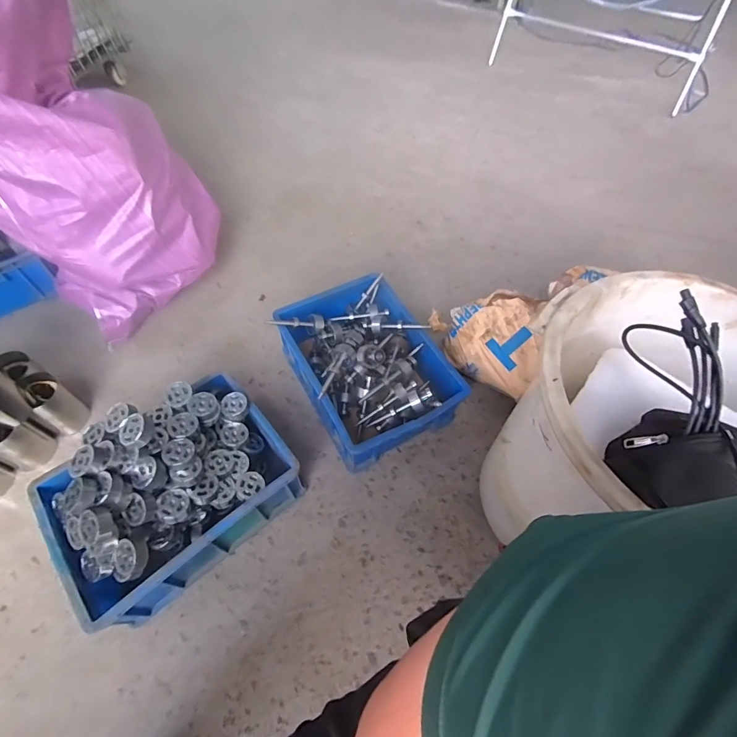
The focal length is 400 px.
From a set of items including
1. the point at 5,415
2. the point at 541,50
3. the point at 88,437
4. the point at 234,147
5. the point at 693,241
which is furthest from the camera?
the point at 541,50

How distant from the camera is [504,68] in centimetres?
195.9

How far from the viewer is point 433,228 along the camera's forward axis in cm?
134.2

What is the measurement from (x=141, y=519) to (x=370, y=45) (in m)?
2.328

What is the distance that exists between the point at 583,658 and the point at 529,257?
1.281m

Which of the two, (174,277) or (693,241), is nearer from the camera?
(174,277)

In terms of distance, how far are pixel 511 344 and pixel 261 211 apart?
95.5cm

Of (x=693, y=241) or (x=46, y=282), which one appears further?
(x=693, y=241)

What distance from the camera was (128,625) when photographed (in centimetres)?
71.0

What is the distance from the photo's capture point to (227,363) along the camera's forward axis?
103.7 cm

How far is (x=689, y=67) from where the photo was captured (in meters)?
1.794

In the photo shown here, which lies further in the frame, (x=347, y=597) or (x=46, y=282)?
(x=46, y=282)

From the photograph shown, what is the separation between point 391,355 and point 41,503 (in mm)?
713

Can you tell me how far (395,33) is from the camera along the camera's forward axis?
204.2 cm

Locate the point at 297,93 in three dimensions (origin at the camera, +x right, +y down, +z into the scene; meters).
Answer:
(-0.320, -1.246, 1.816)

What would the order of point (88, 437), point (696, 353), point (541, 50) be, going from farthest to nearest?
point (541, 50), point (88, 437), point (696, 353)

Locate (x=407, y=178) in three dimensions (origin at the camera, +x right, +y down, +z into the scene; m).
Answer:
(0.146, -0.708, 1.495)

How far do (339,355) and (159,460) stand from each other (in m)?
0.387

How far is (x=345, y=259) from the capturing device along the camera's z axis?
4.105 ft

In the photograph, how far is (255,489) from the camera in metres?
0.754

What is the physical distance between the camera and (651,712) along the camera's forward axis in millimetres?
126

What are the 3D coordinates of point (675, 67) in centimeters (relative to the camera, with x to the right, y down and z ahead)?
(140.5, -138.0, 183.7)

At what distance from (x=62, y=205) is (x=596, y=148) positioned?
6.067 feet
